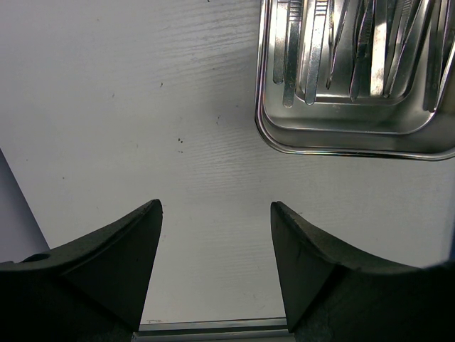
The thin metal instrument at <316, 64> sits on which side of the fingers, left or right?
Right
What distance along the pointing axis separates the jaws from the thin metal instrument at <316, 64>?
12.5 centimeters
